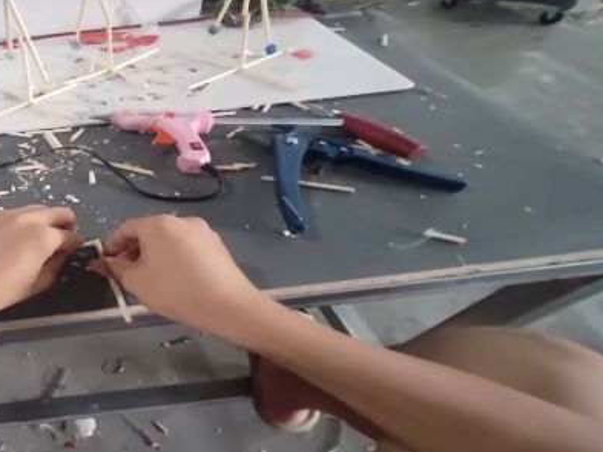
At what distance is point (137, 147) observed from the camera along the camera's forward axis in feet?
1.605

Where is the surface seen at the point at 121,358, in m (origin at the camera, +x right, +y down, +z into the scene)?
(-0.352, 0.386, 1.037)

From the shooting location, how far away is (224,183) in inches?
18.61

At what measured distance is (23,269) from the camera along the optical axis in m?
0.278

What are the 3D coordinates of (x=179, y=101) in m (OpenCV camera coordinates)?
(-0.124, -0.190, 0.562)

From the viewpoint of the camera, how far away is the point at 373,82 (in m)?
0.662

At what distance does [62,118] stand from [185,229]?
0.286 m

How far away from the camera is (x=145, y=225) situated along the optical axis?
1.045 ft

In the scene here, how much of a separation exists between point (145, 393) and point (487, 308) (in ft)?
1.583

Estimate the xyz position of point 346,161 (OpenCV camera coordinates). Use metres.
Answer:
(0.038, -0.082, 0.536)

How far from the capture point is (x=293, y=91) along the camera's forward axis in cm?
62.1

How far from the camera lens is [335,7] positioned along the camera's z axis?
808 mm

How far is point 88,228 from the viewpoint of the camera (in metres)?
0.393

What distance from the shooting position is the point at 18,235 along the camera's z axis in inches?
10.85
